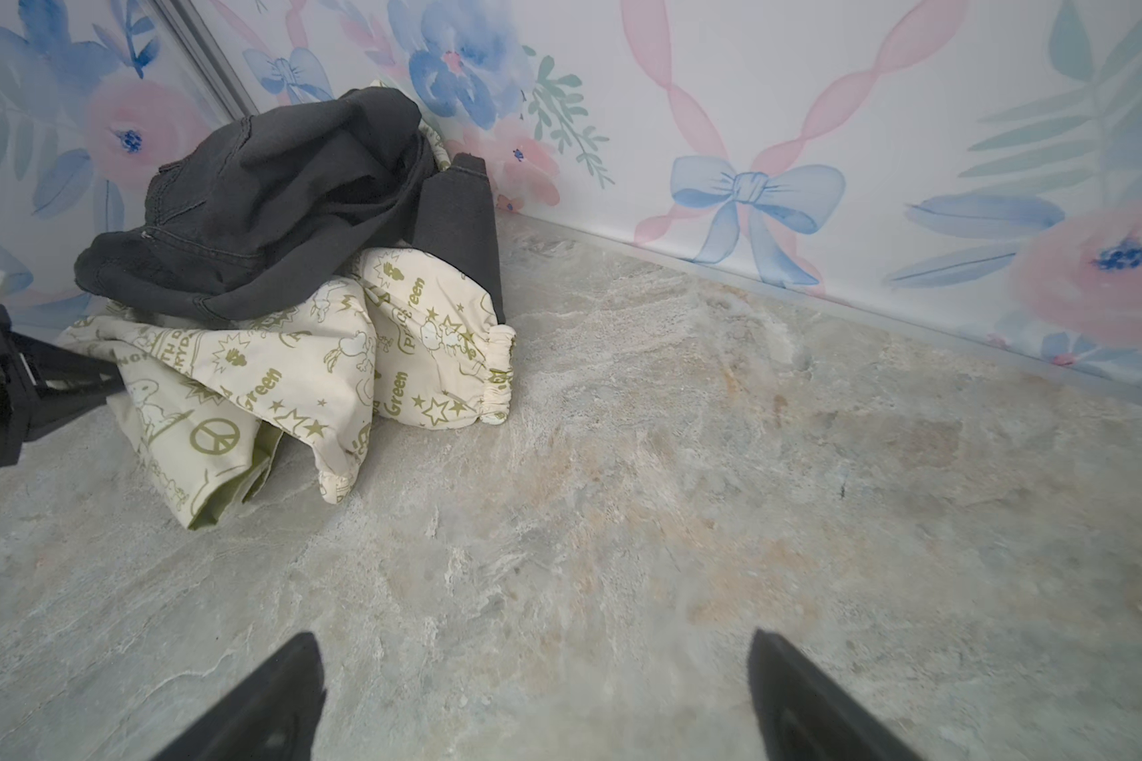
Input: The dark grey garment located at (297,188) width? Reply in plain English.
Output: The dark grey garment located at (297,188): about 17.3 cm.
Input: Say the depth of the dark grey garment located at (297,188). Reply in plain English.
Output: The dark grey garment located at (297,188) sits about 38.7 cm away.
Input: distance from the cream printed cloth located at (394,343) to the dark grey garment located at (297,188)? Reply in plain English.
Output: Straight line: 14.7 cm.
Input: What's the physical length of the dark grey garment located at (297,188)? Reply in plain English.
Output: Around 31.7 cm long.
